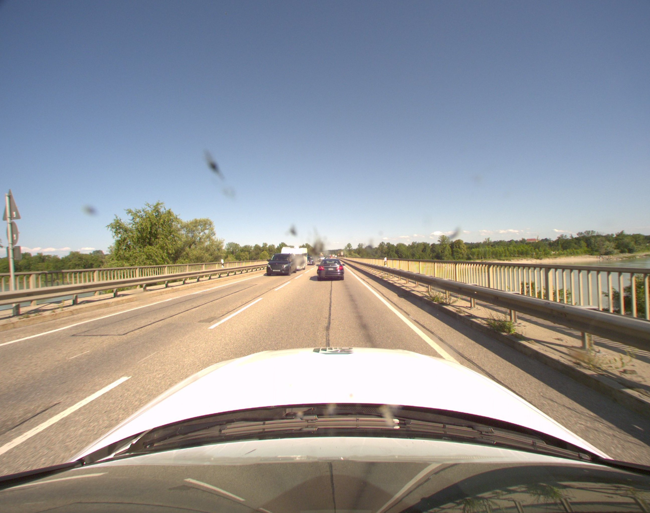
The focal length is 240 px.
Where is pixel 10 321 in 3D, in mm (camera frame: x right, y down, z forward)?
(-7267, 1500, 5533)

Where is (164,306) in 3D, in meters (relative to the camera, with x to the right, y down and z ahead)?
(-5.27, 1.63, 7.75)

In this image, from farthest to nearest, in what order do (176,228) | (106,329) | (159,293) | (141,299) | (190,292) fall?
(176,228), (190,292), (159,293), (141,299), (106,329)

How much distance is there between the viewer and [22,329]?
5.39 meters

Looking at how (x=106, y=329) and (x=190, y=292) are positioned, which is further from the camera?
(x=190, y=292)

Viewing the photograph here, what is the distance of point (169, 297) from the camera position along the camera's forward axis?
954 cm

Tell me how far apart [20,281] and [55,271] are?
2.95 ft

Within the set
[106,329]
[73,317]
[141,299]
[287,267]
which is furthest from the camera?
[287,267]

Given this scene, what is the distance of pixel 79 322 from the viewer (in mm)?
5903

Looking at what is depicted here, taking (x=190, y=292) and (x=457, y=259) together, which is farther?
(x=190, y=292)

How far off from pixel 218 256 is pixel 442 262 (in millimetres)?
21898

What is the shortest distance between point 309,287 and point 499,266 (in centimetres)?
758

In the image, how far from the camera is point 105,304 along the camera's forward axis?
7664mm

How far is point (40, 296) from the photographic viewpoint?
20.3 feet

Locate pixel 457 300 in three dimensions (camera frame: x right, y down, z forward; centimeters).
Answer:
(345, 122, 655)

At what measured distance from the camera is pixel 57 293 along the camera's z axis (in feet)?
21.7

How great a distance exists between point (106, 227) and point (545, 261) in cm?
2100

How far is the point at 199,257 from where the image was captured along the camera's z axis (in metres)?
20.1

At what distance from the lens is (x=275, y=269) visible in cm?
1962

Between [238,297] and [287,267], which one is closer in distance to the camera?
[238,297]

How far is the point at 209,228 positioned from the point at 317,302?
1889cm

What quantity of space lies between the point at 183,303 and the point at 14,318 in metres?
3.53

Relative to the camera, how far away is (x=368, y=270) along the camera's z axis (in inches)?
800
